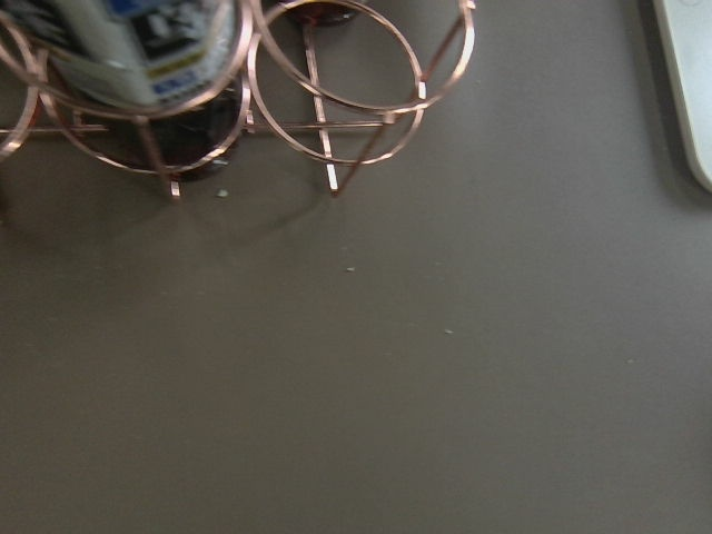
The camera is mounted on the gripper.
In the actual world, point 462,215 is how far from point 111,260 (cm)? About 21.2 cm, straight-line.
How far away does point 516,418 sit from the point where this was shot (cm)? Looks like 32.1 cm.
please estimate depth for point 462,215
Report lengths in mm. That's 334 mm.
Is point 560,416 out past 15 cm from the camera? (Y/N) Y.
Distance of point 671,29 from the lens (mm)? Close to 384 mm.
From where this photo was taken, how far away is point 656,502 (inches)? The depth is 13.0 in.
